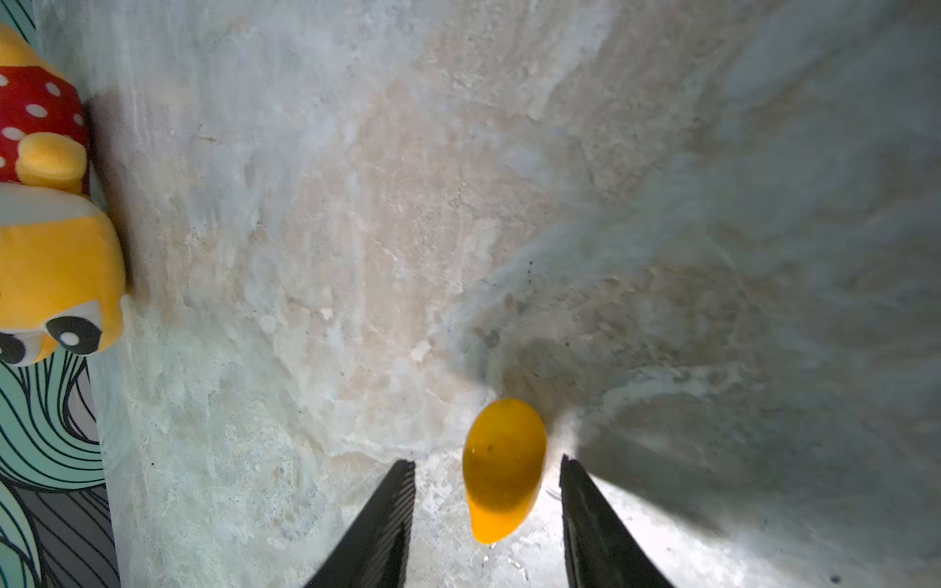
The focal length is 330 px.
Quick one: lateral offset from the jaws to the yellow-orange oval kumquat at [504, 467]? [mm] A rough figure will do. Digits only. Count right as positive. 7
